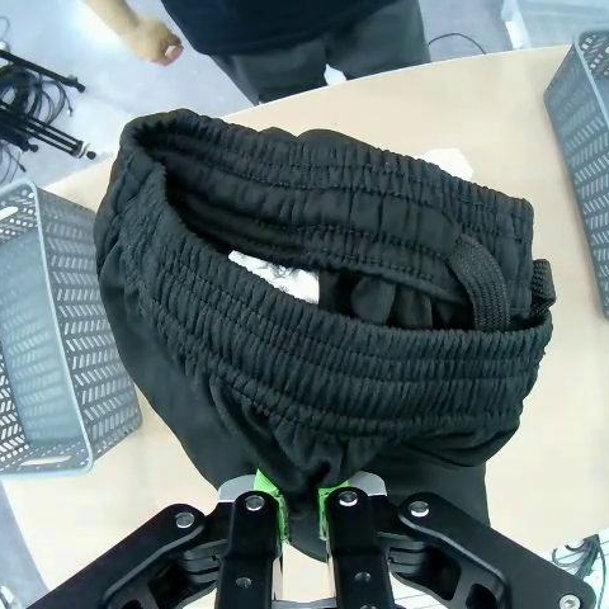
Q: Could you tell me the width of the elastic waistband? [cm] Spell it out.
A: Seven centimetres
